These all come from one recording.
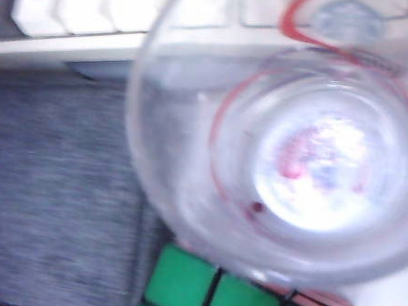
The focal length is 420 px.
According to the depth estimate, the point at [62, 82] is 19.1 cm from the camera.
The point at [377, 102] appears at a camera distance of 16.2 cm.
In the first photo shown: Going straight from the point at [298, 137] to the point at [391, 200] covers 4.2 cm.
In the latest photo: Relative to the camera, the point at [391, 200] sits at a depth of 15.6 cm.
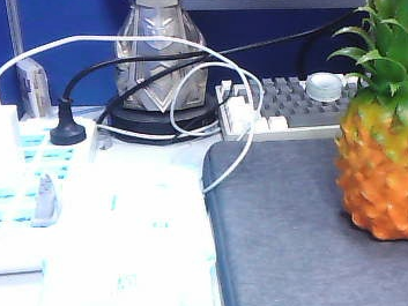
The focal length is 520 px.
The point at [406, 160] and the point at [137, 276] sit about 21.5 cm from each other.
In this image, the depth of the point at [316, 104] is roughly 66.4 cm.
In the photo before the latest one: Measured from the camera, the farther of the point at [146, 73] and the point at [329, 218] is the point at [329, 218].
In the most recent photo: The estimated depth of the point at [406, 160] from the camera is 39.3 cm.
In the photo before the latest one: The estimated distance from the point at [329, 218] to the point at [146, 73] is 9.5 cm.
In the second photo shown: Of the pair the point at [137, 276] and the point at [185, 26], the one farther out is the point at [185, 26].
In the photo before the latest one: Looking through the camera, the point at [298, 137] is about 17.1 cm away.
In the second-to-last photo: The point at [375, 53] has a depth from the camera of 14.6 cm.
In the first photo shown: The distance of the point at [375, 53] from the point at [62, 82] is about 13.1 cm.
